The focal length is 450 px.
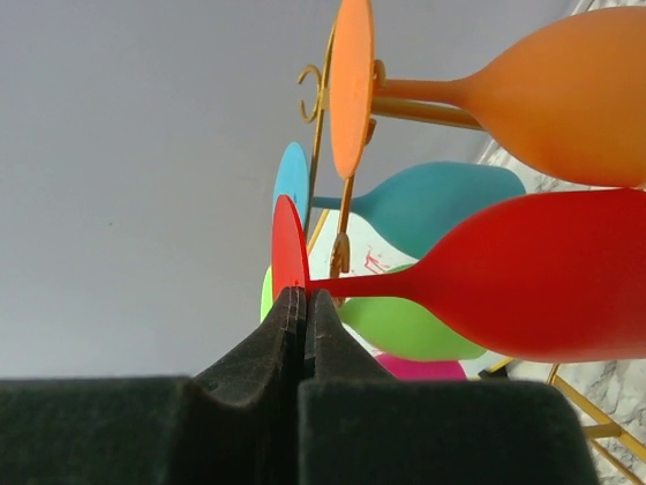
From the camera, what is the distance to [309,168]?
27.7 centimetres

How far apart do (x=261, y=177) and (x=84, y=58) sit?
0.775ft

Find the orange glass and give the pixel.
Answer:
(577, 99)

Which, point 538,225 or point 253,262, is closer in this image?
point 538,225

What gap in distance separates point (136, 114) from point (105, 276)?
0.917 ft

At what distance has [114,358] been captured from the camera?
822 mm

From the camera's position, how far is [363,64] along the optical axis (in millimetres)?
167

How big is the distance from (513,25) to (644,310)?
450 mm

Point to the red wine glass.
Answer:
[554, 273]

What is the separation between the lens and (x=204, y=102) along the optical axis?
50.5 centimetres

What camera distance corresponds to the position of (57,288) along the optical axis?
663mm

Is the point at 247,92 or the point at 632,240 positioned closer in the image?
the point at 632,240

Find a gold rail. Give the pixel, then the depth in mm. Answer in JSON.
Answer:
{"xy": [344, 232], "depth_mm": 215}

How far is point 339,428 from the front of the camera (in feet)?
0.10

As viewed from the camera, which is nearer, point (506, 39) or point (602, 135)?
point (602, 135)

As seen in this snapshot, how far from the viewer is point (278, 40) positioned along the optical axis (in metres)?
0.47

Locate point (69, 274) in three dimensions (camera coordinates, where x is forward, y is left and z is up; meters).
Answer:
(0.646, 0.363, -0.045)

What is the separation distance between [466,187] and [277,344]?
25.0cm

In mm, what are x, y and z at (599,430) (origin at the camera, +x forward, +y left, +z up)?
(371, -230, -156)

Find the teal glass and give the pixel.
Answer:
[427,203]

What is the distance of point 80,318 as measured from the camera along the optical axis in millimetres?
724
